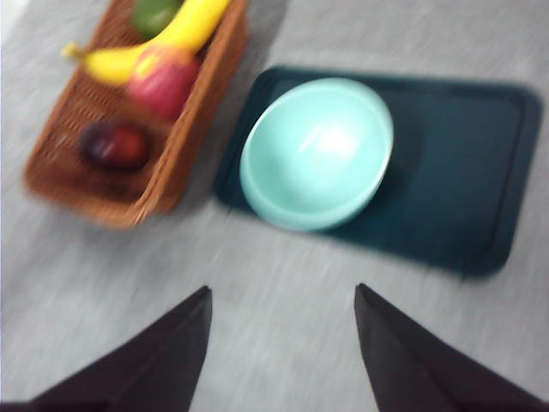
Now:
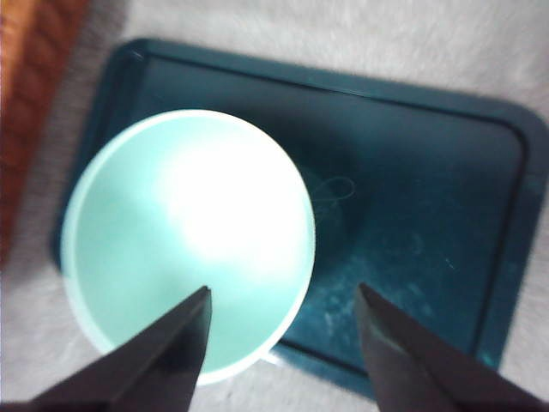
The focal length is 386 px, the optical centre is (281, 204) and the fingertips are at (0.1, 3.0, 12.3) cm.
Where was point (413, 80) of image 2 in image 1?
[452, 77]
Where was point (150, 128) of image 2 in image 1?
[291, 98]
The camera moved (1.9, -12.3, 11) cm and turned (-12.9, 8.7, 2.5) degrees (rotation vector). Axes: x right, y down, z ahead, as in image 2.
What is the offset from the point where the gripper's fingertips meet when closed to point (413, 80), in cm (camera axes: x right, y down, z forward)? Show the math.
In image 1: (452, 77)
Lens distortion: small
Without the rotation = (452, 77) rotated by (12.9, -8.7, -2.5) degrees = (392, -25)
Disparity in y = -25 − 80 = -105 px
Pixels from centre = -25 − 204 = -229 px
Depth = (focal length × move down − pixels from centre × move ahead) / disparity = (386 × (-12.3) − (-229) × 11) / (-105) = (-4747.8 − (-2519)) / (-105) = -2228.8 / (-105) = 21.2 cm
Right of the camera = (x − centre x) × depth / focal length = (413 − 281) × 21.2 / 386 = 7.2 cm
Down from the camera = (y − centre y) × depth / focal length = (80 − 204) × 21.2 / 386 = -6.8 cm
From the fingertips = (right, down, depth) − fingertips = (7.2, -6.8, 21.2) − (0.1, 3.0, 12.3) = (7.1, -9.8, 8.9) cm
Between the fingers? no
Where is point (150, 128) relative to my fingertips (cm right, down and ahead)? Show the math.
In image 1: (291, 98)
Lens distortion: small
Without the rotation = (291, 98) rotated by (12.9, -8.7, -2.5) degrees = (223, -4)
Disparity in y = -4 − 128 = -132 px
Pixels from centre = -4 − 204 = -208 px
Depth = (focal length × move down − pixels from centre × move ahead) / disparity = (386 × (-12.3) − (-208) × 11) / (-132) = (-4747.8 − (-2288)) / (-132) = -2459.8 / (-132) = 18.6 cm
Right of the camera = (x − centre x) × depth / focal length = (150 − 281) × 18.6 / 386 = -6.3 cm
Down from the camera = (y − centre y) × depth / focal length = (128 − 204) × 18.6 / 386 = -3.7 cm
From the fingertips = (right, down, depth) − fingertips = (-6.3, -3.7, 18.6) − (0.1, 3.0, 12.3) = (-6.4, -6.7, 6.3) cm
Between the fingers? no
